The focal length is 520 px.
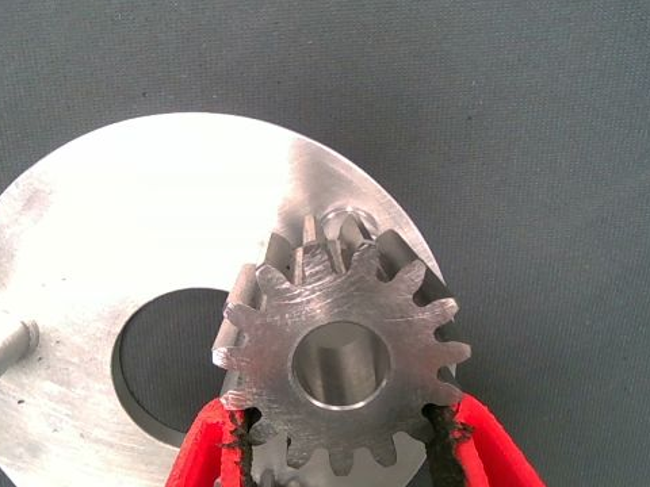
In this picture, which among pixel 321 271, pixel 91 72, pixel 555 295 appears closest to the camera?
pixel 321 271

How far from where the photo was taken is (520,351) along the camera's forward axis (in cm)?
15.2

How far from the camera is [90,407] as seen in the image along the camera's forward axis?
0.455 feet

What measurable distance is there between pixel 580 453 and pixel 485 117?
108 mm

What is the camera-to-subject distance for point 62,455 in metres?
0.142

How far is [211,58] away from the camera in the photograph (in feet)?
0.418

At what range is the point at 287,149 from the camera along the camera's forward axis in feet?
0.413

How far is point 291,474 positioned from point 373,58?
116mm

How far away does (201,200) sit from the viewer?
0.127 meters

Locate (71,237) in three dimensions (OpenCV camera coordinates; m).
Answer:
(-0.063, -0.002, 0.127)

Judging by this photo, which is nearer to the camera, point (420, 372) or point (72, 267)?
point (420, 372)

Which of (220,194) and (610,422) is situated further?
(610,422)

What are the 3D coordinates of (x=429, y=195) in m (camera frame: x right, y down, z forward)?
(0.027, -0.012, 0.139)

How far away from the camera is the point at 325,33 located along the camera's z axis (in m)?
0.128

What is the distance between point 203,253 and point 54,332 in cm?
4.6

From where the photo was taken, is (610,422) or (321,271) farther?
(610,422)

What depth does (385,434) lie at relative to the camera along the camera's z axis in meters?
0.084

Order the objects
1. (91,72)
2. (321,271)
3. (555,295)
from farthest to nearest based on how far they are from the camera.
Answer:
(555,295) → (91,72) → (321,271)

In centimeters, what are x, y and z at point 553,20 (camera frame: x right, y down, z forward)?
(5.4, -5.3, 13.1)

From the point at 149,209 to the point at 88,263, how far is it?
22mm

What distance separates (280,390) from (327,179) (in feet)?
0.200

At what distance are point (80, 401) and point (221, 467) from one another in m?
0.081

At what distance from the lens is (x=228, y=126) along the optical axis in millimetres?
124
